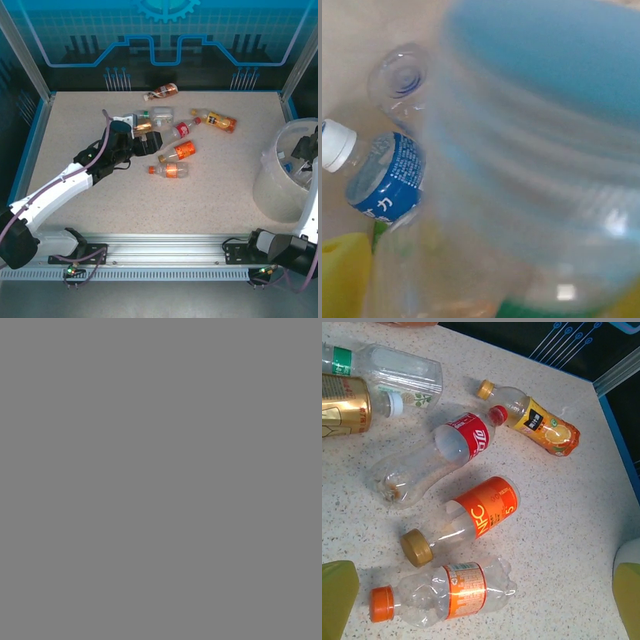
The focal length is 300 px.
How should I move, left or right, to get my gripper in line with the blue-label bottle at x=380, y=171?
Left.
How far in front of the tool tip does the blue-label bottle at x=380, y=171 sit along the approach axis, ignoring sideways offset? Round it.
Roughly 4 inches ahead of the tips.
